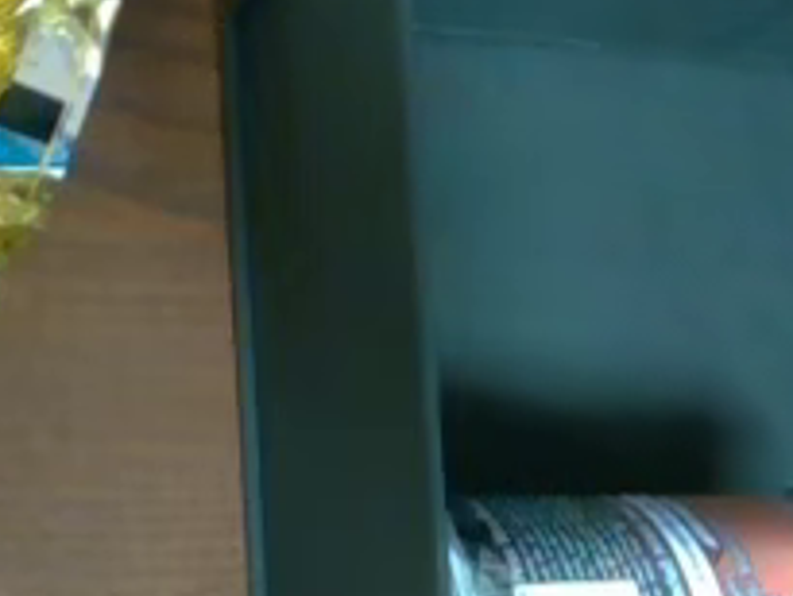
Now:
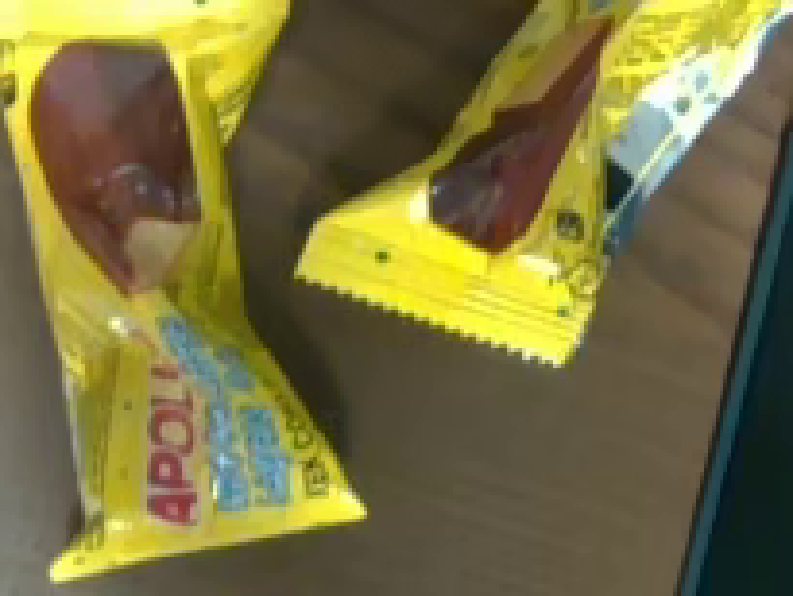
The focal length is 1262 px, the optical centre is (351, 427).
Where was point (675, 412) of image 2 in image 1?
[185, 324]
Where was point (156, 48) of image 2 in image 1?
out of view
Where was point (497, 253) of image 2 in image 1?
out of view
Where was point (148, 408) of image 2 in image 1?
out of view
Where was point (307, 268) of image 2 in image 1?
out of view
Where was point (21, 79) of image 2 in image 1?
out of view
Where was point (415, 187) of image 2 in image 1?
out of view
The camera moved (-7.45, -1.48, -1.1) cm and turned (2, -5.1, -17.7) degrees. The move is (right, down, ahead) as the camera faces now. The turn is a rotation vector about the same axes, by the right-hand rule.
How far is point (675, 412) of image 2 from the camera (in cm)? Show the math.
Match in image 1: (185, 324)
Lens distortion: small
With the camera's turn undone = (185, 324) rotated by (-2, 5.1, 17.7) degrees = (329, 340)
Shift in x = 329 - 675 = -346 px
Pixels from centre = 329 - 351 = -22 px
Depth = (focal length · move right - pixels from centre · move ahead) / shift = (1262 · (-7.45) - (-22) · (-1.1)) / (-346) = (-9401.9 - 24.2) / (-346) = -9426.1 / (-346) = 27.2 cm
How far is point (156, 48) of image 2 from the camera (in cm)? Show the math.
Match in image 1: out of view, so can't triangulate
Depth by eye ≈ 20.9 cm
